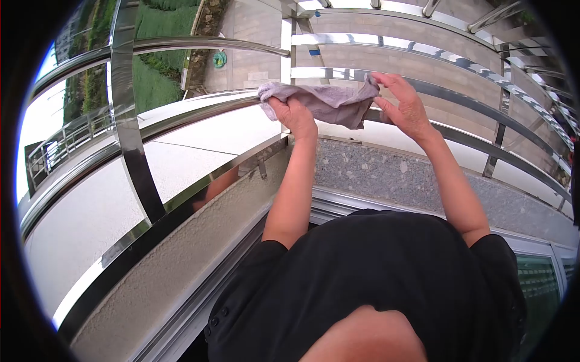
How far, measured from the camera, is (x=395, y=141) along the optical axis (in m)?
0.575

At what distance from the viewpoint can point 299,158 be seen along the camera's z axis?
35.3cm

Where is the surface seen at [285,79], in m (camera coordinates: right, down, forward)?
(-0.042, -0.271, 0.435)

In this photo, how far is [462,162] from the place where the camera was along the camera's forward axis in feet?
1.598

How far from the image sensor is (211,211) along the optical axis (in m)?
0.292

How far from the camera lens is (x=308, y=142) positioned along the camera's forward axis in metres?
0.353

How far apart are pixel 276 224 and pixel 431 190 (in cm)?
38.6

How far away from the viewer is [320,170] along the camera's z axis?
502 mm

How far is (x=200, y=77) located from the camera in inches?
278.13

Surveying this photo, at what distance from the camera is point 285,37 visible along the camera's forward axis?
1.240 ft

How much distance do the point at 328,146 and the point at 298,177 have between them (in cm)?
15.6

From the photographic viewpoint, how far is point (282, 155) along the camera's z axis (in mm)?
481

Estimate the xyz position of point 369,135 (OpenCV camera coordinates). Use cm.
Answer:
(24.4, -17.3, 62.8)

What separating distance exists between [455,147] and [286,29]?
2.095 ft

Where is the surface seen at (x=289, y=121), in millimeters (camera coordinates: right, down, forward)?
(-24, -118, 342)
